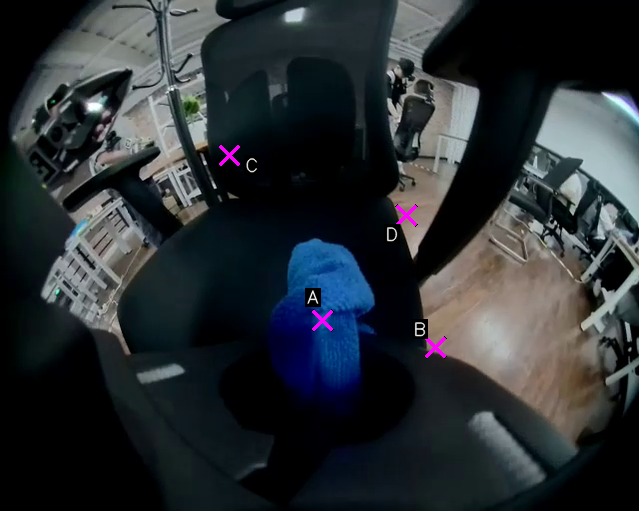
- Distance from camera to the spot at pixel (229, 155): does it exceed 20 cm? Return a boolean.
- true
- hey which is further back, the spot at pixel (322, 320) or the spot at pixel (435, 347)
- the spot at pixel (435, 347)
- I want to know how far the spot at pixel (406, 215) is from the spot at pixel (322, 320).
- 159.9 cm
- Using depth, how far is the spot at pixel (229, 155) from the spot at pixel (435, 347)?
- 106.1 cm
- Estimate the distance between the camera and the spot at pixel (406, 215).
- 134.9 cm
